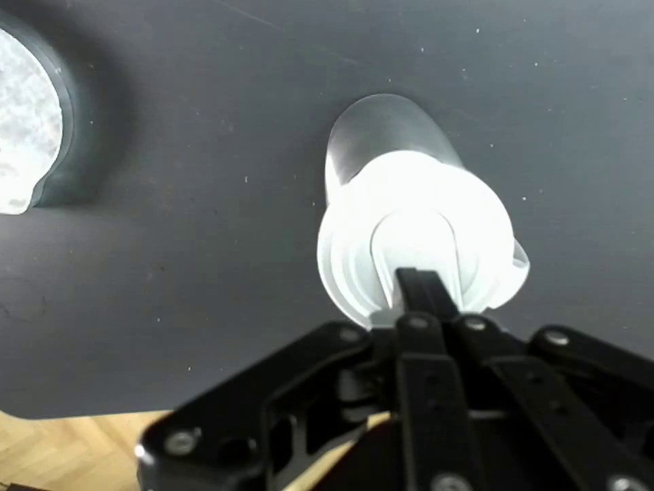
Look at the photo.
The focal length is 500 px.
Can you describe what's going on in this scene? A mechanical gripper reaches in from the bottom edge towards a bright, pale-topped container with a silvery body on a dark surface. Another round, pale object is partly visible at the left edge, and a patch of light wooden floor shows in the lower left corner.
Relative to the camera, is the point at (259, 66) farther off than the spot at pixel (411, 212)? Yes.
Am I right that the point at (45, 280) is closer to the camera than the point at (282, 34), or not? No.
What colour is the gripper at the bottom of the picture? The gripper is black.
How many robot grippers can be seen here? Just one.
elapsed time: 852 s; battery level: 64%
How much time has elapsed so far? 852 s
